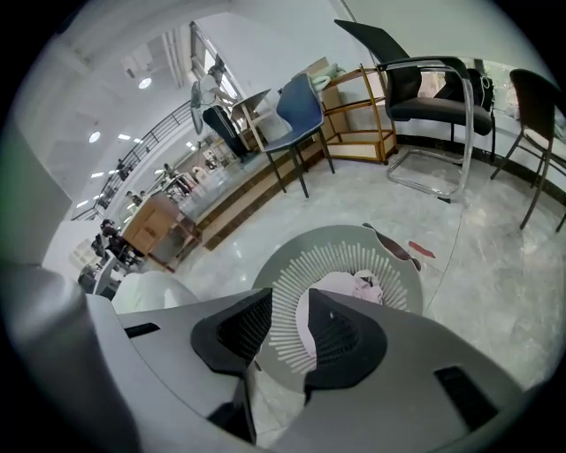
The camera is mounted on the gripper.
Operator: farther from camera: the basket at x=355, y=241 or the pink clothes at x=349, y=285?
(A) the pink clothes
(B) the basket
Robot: (A) the pink clothes
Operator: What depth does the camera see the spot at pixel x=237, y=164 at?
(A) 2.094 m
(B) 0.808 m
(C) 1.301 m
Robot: (A) 2.094 m
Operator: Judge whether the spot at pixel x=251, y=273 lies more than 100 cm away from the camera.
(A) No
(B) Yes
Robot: (A) No
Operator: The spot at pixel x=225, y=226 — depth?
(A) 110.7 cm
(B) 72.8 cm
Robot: (A) 110.7 cm
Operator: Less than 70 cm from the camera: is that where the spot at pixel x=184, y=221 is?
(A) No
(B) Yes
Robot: (A) No
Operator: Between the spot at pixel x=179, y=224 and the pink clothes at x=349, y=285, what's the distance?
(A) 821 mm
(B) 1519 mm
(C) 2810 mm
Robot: (B) 1519 mm
